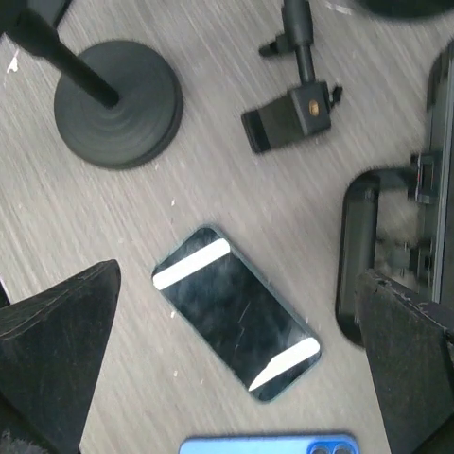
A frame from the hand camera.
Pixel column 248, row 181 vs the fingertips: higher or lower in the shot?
Higher
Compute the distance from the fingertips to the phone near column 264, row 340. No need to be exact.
Roughly 8 in
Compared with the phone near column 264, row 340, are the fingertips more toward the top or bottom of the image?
Top
